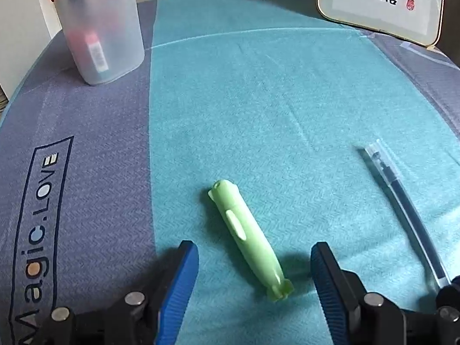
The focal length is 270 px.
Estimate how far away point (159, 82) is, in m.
0.199
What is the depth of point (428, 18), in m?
0.271
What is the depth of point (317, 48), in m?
0.245
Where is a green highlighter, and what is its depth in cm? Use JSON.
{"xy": [255, 248], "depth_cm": 11.7}
